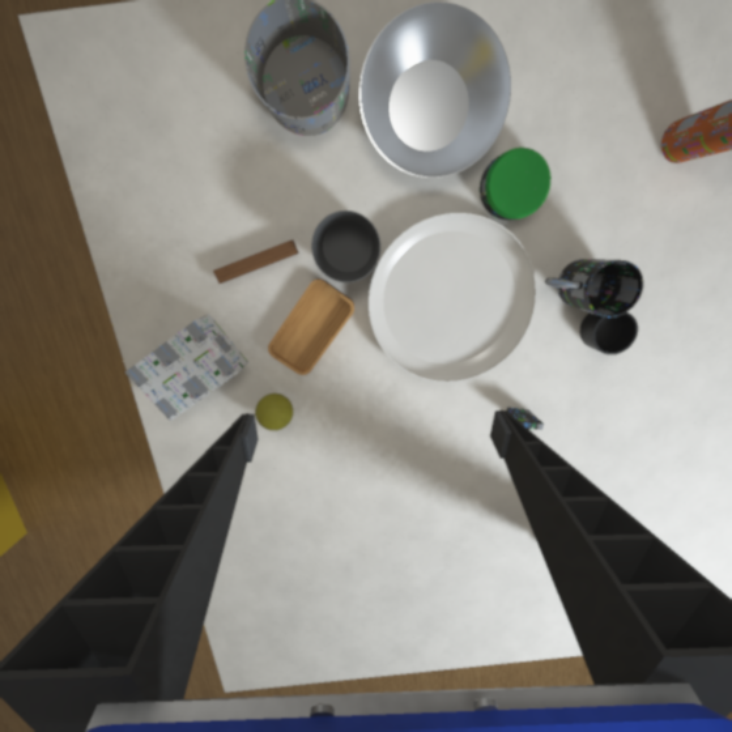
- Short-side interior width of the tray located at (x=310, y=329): 6 cm
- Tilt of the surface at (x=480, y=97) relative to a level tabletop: 44°
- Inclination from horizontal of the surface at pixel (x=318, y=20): 89°
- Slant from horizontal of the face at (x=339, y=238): 0°
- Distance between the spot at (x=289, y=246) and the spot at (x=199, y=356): 19 cm
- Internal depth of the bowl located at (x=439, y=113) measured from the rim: 4 cm
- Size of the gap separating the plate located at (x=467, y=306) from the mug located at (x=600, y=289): 1 cm
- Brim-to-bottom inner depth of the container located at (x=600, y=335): 3 cm
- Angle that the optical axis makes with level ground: 73°
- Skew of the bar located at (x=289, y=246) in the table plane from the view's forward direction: 74°
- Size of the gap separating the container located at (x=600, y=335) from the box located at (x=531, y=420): 13 cm
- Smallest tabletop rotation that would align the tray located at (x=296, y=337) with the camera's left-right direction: 54°
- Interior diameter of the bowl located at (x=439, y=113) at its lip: 17 cm
